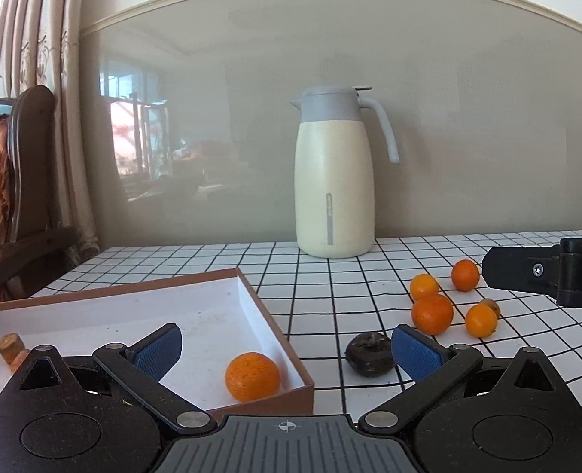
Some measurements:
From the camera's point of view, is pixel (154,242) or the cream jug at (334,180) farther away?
pixel (154,242)
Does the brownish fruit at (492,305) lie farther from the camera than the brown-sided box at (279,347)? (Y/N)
Y
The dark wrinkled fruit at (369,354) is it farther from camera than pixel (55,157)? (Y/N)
N
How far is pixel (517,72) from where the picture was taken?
approx. 50.2 cm
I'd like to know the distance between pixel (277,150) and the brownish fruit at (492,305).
approx. 45.7 cm
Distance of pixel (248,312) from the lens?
approx. 31.9 cm
